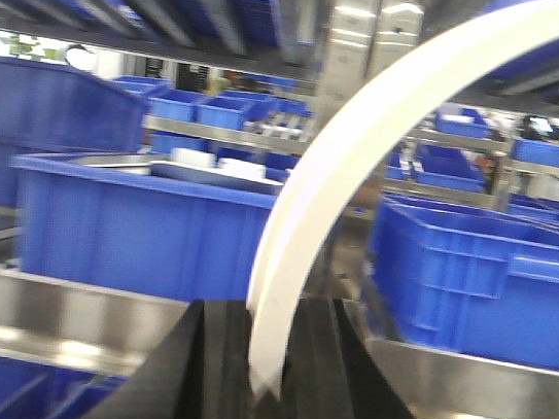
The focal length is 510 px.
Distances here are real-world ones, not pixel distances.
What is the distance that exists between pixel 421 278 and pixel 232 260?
0.800 ft

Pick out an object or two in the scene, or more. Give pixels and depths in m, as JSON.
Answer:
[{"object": "white curved pvc pipe", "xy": [352, 139], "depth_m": 0.092}]

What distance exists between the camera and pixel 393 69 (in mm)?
103

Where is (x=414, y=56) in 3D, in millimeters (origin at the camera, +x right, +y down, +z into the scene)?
(26, -30, 100)

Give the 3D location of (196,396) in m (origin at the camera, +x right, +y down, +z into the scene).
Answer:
(-0.014, 0.031, 0.086)

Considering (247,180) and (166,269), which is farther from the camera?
(247,180)

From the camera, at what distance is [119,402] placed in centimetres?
7.5

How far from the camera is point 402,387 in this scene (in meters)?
0.631

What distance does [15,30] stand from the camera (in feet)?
4.137

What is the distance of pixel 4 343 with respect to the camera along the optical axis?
0.597 m

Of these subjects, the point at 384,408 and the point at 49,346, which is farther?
the point at 49,346

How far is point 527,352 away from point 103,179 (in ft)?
1.750

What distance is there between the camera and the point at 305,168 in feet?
0.360

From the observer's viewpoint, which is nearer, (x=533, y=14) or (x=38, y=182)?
(x=533, y=14)

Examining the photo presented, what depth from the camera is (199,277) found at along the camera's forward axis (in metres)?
0.646

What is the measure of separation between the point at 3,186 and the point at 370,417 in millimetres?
1054

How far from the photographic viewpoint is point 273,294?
0.097 metres

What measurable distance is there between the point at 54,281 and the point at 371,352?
0.398 meters
